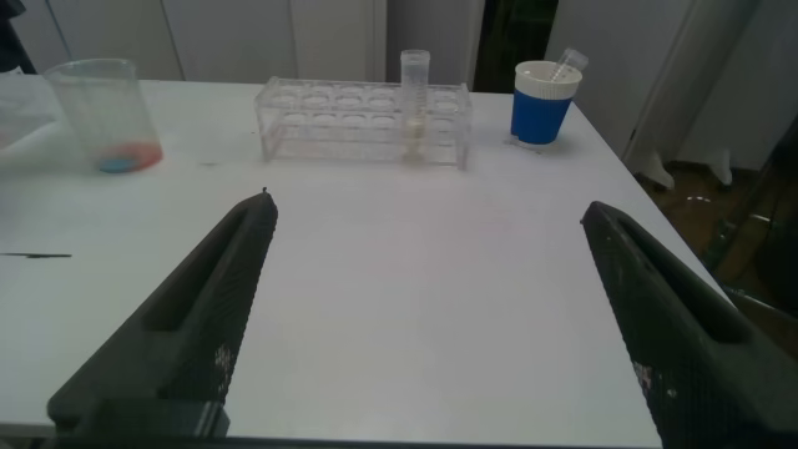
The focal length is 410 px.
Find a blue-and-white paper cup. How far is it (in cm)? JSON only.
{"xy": [541, 100], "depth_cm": 47.3}
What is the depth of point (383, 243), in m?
0.371
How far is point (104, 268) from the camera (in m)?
0.339
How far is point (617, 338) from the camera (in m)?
0.297
